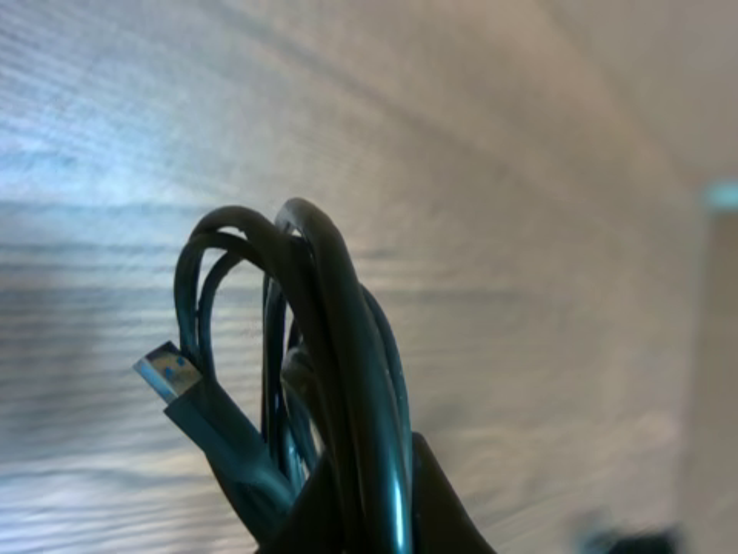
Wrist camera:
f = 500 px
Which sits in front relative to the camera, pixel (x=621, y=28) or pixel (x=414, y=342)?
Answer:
pixel (x=414, y=342)
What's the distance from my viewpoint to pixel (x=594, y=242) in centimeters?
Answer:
53.1 cm
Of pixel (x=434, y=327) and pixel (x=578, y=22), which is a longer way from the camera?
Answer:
pixel (x=578, y=22)
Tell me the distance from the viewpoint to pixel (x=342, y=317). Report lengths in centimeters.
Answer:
7.2 cm
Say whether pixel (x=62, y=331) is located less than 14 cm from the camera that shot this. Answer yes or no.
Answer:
no
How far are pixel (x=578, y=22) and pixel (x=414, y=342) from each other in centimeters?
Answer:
34.1 cm
